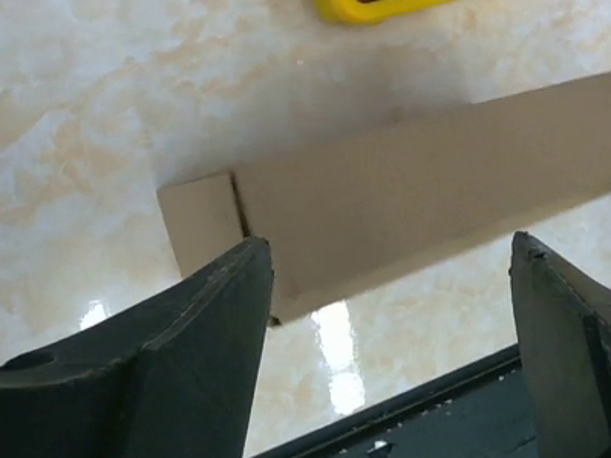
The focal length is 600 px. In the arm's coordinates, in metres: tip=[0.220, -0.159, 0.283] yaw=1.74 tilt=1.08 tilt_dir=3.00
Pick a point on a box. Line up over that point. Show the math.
Box: pixel (357, 210)
Spot straight below the gripper: (292, 250)
Error right in the picture ≈ 0.027 m
Error up in the picture ≈ 0.015 m
Picture right, in the arm's axes = (cos(yaw), sin(yaw)) = (cos(1.74), sin(1.74)) = (-0.168, 0.986)
Picture up, in the arm's axes = (-sin(yaw), cos(yaw)) = (-0.986, -0.168)
Move = error right · picture right + error up · picture up = 0.027 · (-0.168, 0.986) + 0.015 · (-0.986, -0.168) = (-0.019, 0.024) m
New position = tip + move = (0.220, -0.159) + (-0.019, 0.024) = (0.201, -0.135) m
Distance to move = √((-0.019)² + 0.024²) = 0.031 m
Lined up to begin with (within 0.02 m)? 0.031 ≥ 0.02, so no
